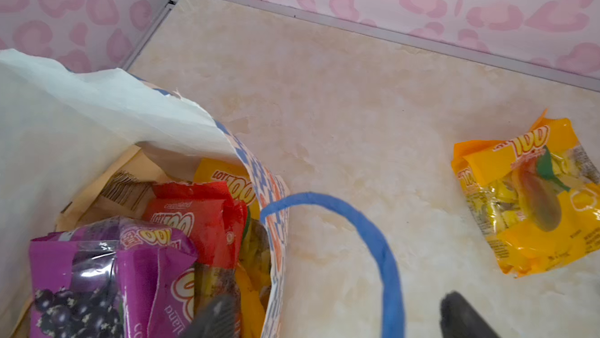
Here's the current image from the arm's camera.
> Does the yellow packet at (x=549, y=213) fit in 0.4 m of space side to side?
Yep
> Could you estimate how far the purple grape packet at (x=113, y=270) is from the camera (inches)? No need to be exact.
9
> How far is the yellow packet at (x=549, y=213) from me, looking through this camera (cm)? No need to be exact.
32
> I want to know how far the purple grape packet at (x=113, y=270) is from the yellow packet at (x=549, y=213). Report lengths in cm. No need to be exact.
40
